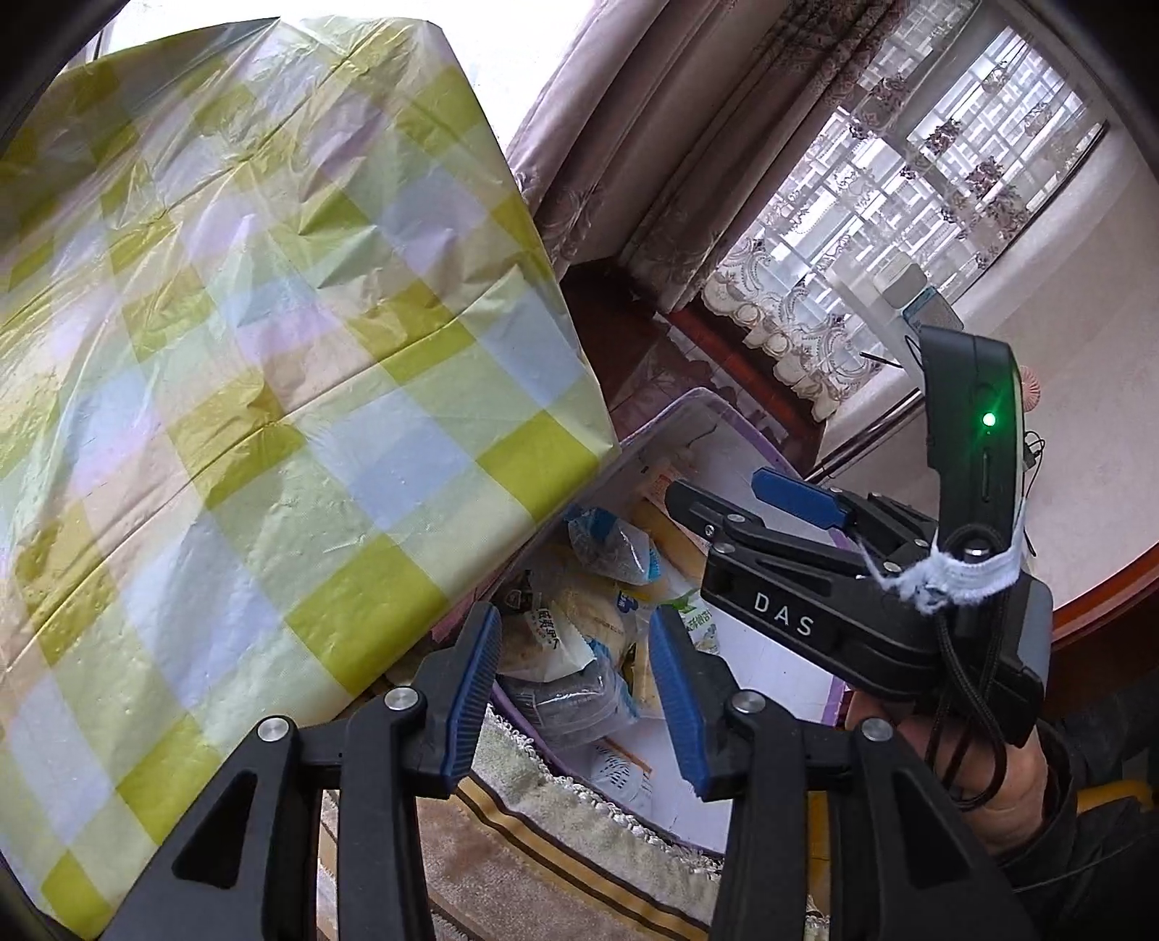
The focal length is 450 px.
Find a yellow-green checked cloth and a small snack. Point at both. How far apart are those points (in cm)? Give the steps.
Yellow-green checked cloth: pixel (299, 386), depth ≈ 18.2 cm
Small snack: pixel (609, 547), depth ≈ 32.5 cm
Offset in the image plane ≈ 18.2 cm
Depth offset = 32.5 − 18.2 = 14.3 cm
Straight-line distance = √(offset in the image plane² + depth offset²) = √(18.2² + 14.3²) = 23.1 cm
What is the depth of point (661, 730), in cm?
32.4
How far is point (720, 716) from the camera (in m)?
0.073
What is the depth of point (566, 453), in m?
0.234
